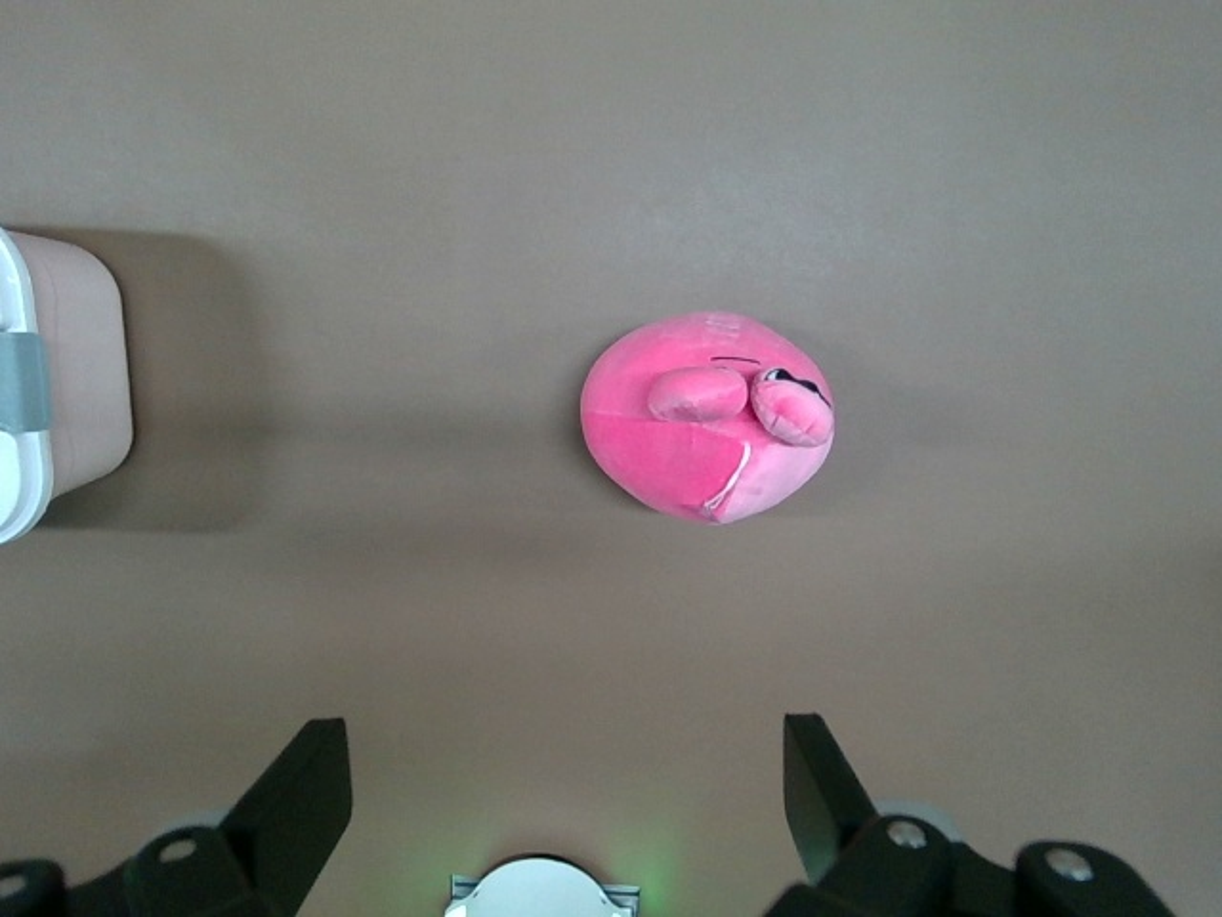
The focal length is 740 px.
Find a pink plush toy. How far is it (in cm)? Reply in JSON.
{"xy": [707, 411], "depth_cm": 44.3}
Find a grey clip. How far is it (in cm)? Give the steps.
Position in the image: (23, 354)
Edge pixels: (25, 333), (25, 432)
Size in pixels = 432 - 333 = 99 px
True size ≈ 6.4 cm
Depth = focal length · true size / size in pixels = 740 · 6.4 / 99 = 47.8 cm
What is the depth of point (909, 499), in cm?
63.3
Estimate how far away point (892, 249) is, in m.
0.59
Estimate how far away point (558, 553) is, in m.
0.65
